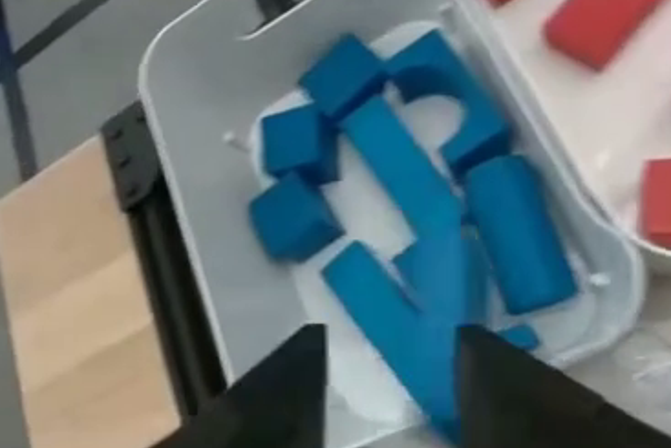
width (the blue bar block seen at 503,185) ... 1.1 inches
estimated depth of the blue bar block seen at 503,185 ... 9.4 inches
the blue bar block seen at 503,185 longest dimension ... 2.5 inches
